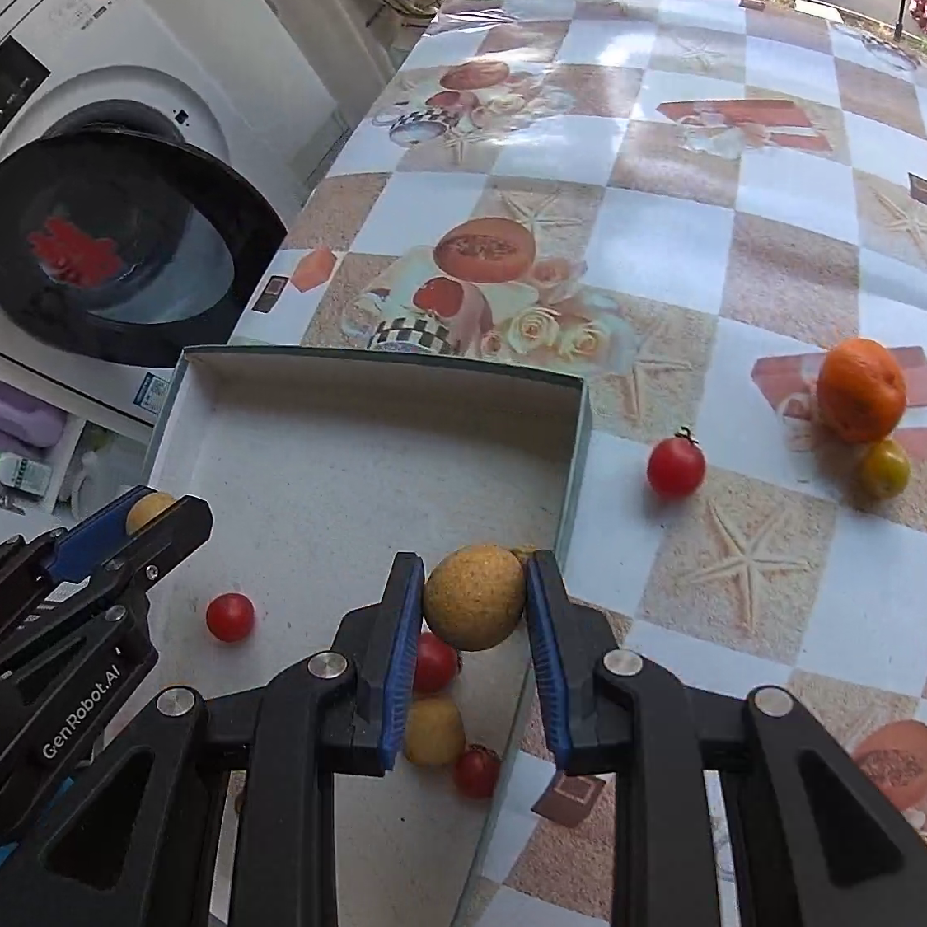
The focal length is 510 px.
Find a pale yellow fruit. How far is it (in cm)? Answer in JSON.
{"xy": [476, 587], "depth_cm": 10.9}
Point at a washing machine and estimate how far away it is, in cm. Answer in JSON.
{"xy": [73, 200], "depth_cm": 37.5}
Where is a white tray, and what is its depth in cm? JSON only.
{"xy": [325, 461], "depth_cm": 22.4}
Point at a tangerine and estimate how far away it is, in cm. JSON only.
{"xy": [861, 379], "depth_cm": 13.6}
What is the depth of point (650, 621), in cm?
16.7
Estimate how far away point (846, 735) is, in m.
0.126
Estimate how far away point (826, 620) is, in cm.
14.4
